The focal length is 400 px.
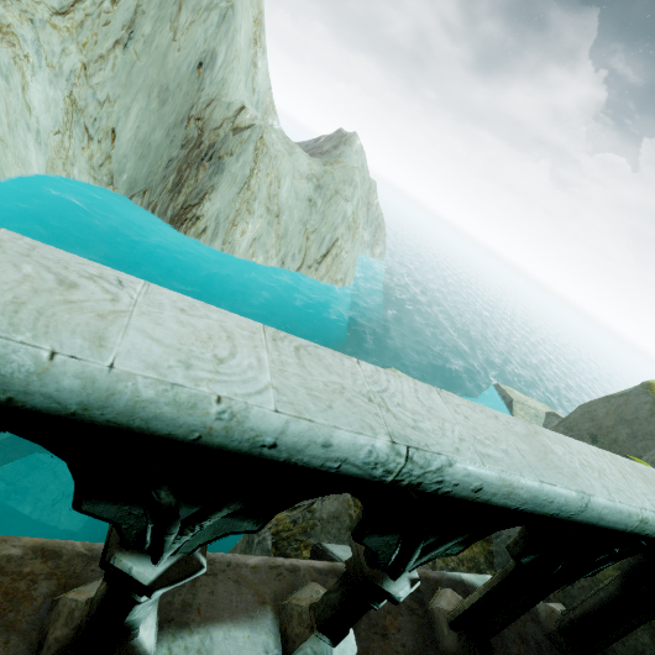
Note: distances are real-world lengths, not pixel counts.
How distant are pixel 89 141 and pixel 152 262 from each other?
19.4 feet

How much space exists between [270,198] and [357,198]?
21.5 feet

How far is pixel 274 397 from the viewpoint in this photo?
83 cm

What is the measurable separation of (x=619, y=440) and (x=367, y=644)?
40.9ft

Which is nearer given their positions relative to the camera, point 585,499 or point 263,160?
point 585,499

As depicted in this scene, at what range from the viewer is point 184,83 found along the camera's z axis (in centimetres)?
1809

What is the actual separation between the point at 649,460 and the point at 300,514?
19.0 ft

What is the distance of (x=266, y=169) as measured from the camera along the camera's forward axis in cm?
1972

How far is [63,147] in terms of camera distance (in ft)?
55.6

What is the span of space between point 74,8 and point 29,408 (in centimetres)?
2261

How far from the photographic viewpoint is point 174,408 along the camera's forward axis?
2.28 feet

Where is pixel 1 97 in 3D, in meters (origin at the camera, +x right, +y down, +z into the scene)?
(-11.61, -8.25, 13.97)

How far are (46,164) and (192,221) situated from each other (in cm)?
607

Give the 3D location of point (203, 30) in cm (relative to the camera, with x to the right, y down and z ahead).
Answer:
(-566, -1358, 1763)

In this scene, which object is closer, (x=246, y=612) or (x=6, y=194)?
(x=246, y=612)

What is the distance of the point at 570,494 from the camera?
1.24 m

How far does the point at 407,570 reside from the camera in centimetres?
150

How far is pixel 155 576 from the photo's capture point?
1.12 m

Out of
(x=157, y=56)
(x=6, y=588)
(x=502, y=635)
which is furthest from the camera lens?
(x=157, y=56)

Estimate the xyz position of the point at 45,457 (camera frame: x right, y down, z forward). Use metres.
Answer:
(-7.95, 3.65, 11.38)

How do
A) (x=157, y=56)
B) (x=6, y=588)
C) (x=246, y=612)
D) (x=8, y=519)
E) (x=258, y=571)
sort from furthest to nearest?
(x=157, y=56)
(x=8, y=519)
(x=258, y=571)
(x=246, y=612)
(x=6, y=588)

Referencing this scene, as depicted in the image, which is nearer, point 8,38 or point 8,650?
point 8,650

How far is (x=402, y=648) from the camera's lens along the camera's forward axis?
1976 millimetres
